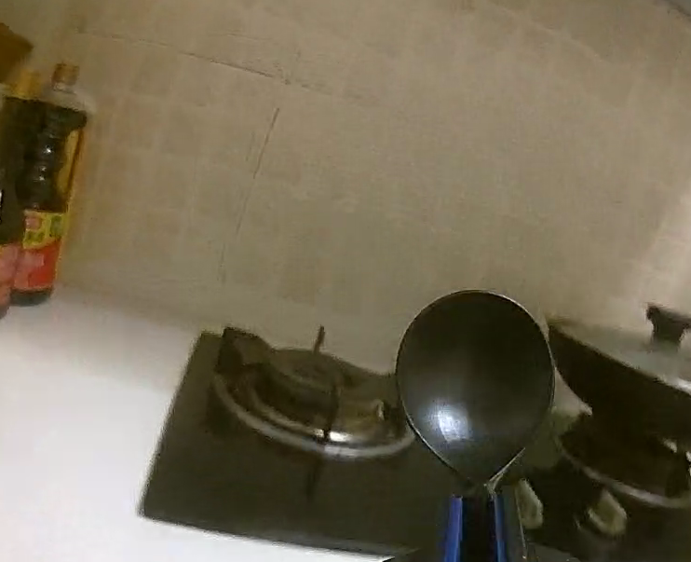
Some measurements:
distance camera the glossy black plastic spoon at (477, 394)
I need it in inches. 4.8 in
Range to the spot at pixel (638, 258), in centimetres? 90.4 cm
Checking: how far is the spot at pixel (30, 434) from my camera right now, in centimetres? 39.0 cm
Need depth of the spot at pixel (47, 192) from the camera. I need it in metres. 0.633 m
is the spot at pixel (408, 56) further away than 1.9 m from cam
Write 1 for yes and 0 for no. 0
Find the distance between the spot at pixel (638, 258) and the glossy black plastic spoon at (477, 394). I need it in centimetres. 91.6 cm
